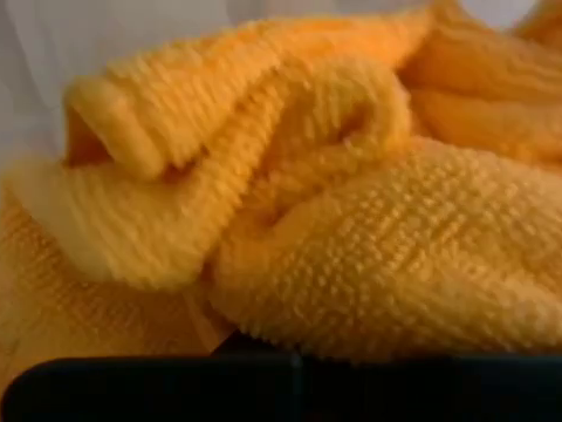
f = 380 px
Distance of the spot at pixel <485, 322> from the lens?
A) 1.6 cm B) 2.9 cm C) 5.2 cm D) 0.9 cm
C)
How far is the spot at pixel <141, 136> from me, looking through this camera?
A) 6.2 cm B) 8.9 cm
A)
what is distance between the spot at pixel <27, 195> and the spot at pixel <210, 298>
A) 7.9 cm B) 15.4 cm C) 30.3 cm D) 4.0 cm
D)
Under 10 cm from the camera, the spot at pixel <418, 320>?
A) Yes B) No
A)
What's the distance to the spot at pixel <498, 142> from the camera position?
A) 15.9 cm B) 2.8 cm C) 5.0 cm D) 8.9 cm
D)
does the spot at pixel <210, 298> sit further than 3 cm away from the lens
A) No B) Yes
B)
